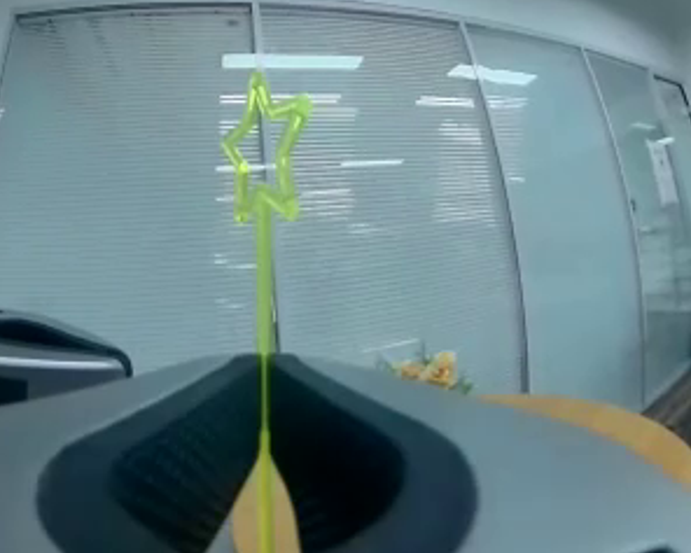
[request] Farther one, the spot at (103, 5) or the spot at (552, 304)?
[reply] The spot at (552, 304)
[request] At what distance from the camera does the spot at (292, 463) appear, in centimetres?
[reply] ~10.1 centimeters
[request] The spot at (566, 124) or the spot at (136, 316): which one is nearer the camera?
[reply] The spot at (136, 316)
[request] Can you tell how far the spot at (117, 337) is from the camera, in centimetres?
[reply] ~105.6 centimeters
[request] How far from the spot at (566, 124) is the spot at (552, 304), in centimetres?
[reply] ~99.7 centimeters
[request] How far away from the viewer does the spot at (19, 129) sit, in centimetres?
[reply] ~87.0 centimeters
[request] Kindly provide the distance between the spot at (19, 129) and the spot at (117, 337). (Unit: centimetres)
[reply] ~87.8 centimeters
